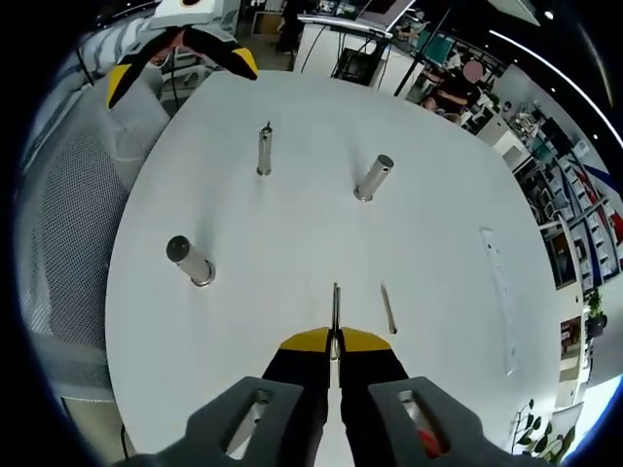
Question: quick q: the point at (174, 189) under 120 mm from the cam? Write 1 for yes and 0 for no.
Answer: 0

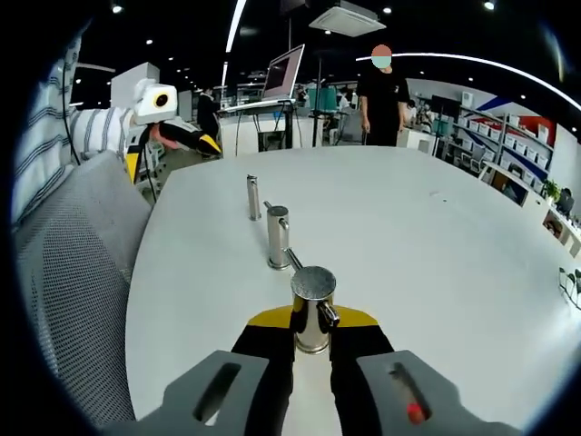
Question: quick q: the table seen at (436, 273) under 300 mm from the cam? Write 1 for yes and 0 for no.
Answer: 1

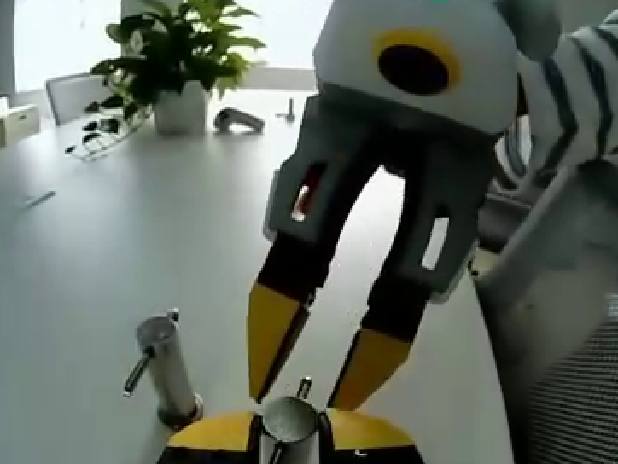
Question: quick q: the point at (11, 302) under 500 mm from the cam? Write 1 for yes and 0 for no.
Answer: 1

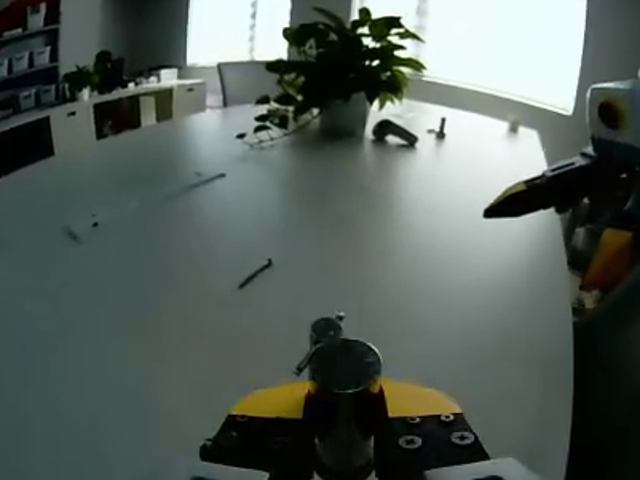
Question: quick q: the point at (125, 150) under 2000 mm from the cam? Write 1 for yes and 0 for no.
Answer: 1

